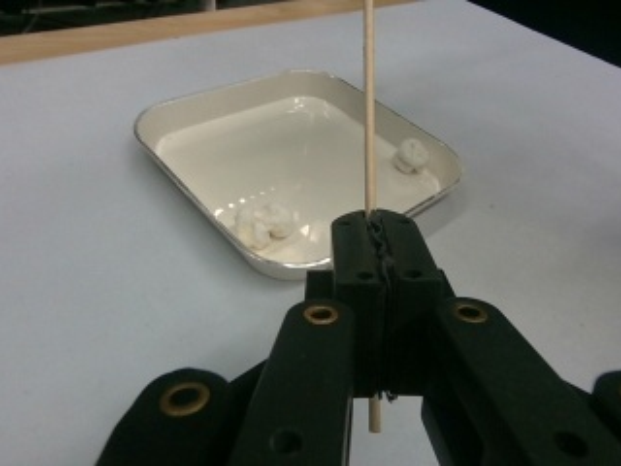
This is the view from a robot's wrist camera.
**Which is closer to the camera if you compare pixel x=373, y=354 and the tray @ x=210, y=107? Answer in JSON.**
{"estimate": "pixel x=373, y=354"}

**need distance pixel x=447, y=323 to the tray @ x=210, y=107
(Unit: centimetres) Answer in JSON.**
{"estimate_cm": 24}

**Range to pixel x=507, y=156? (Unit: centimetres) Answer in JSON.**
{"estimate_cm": 29}

